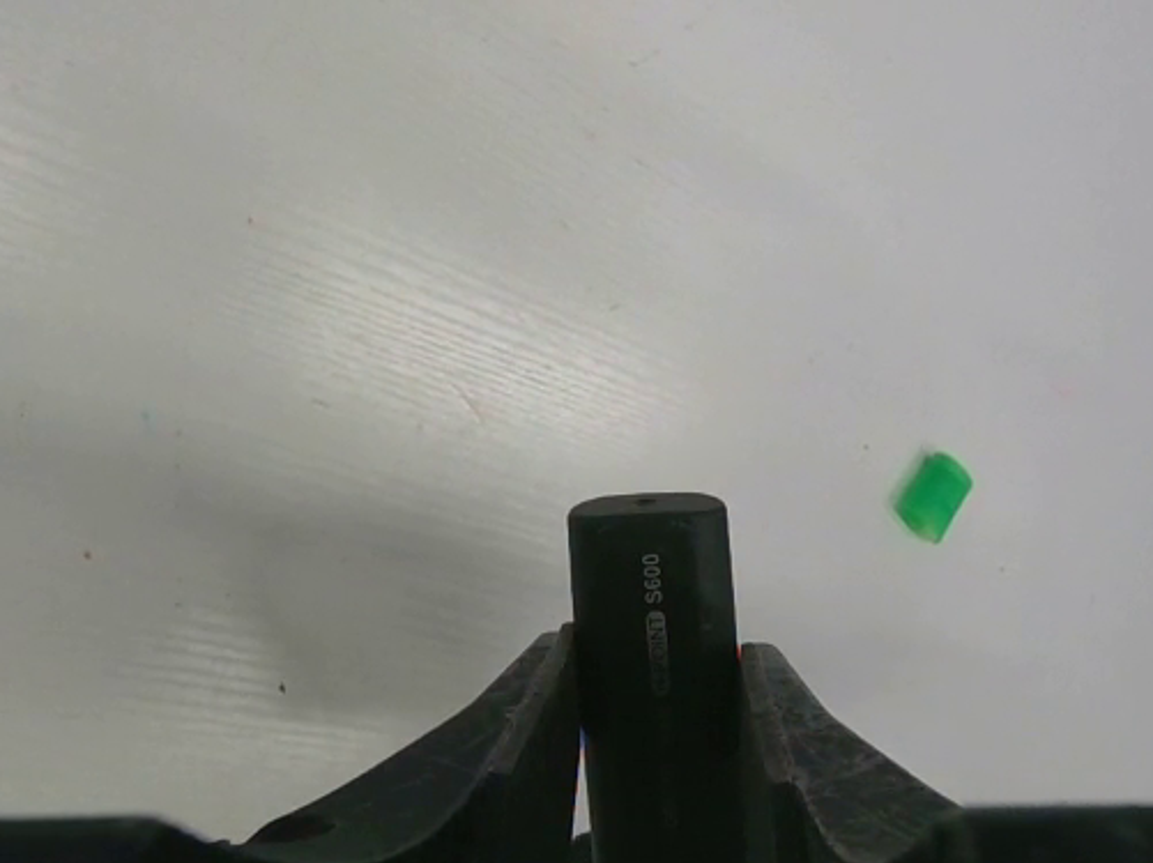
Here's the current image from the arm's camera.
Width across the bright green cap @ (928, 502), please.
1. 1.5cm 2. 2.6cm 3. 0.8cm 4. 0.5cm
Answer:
2
